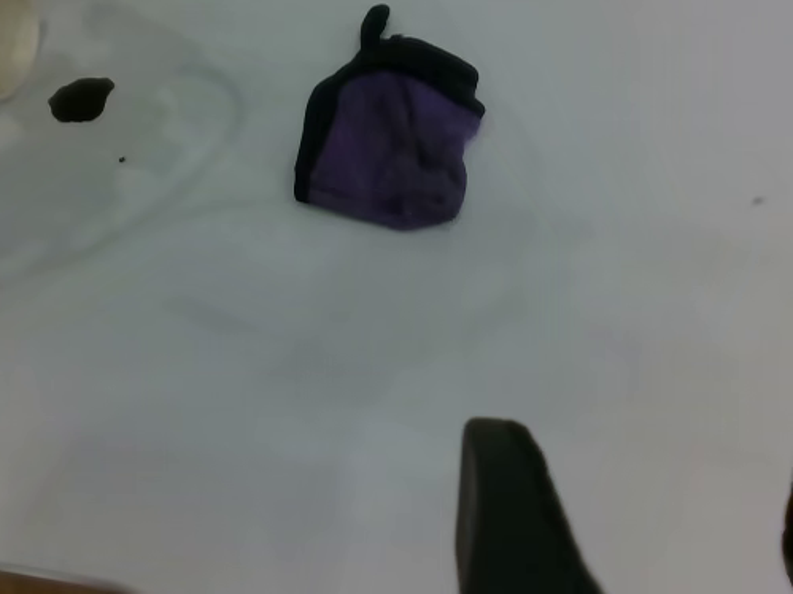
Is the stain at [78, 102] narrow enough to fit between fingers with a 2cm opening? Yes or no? no
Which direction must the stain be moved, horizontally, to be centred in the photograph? right
